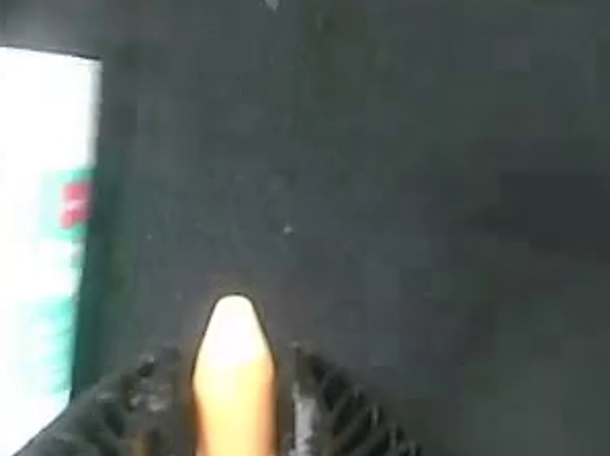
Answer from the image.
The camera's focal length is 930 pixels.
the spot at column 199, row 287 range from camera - 201 mm
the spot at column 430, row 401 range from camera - 211 mm
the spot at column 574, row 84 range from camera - 200 mm
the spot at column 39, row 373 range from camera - 183 mm
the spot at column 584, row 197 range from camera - 205 mm
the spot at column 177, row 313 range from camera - 202 mm
